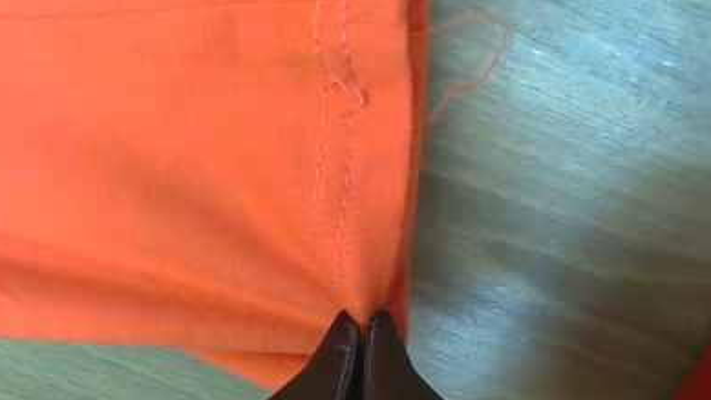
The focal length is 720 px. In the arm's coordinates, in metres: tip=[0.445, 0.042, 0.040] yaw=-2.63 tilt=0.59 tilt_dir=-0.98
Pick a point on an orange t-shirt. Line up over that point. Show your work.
Orange t-shirt: pixel (116, 64)
Where the gripper would land: (369, 306)
Gap right in the picture ≈ -0.054 m
Gap up in the picture ≈ 0.052 m
Picture right, in the arm's axes = (cos(yaw), sin(yaw)) = (cos(-2.63), sin(-2.63)) = (-0.872, -0.490)
Picture up, in the arm's axes = (-sin(yaw), cos(yaw)) = (0.490, -0.872)
Move = gap right * picture right + gap up * picture up = -0.054 * (-0.872, -0.490) + 0.052 * (0.490, -0.872) = (0.073, -0.019) m
Target = tip + move = (0.445, 0.042) + (0.073, -0.019) = (0.518, 0.023) m
Distance to move = sqrt(0.073^2 + (-0.019)^2) = 0.075 m
Already lined up (within 0.02 m)? 0.075 >= 0.02, so no
